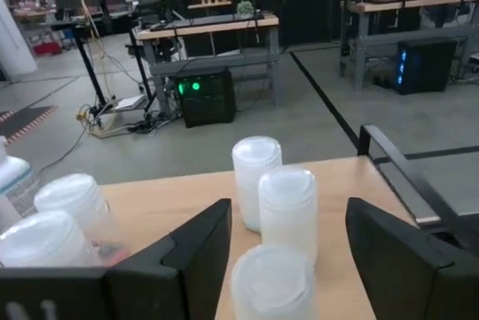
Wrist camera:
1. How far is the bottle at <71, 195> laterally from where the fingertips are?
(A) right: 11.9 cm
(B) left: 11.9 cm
B
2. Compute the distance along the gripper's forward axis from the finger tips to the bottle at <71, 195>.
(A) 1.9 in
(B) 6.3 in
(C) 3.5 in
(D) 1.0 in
A
